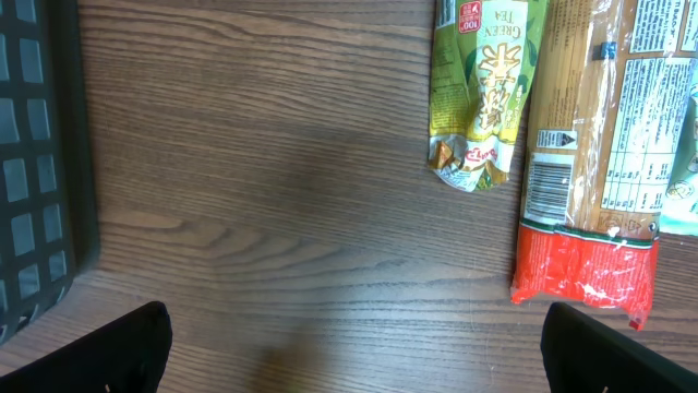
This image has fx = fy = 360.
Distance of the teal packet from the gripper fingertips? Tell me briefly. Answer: 235 millimeters in a straight line.
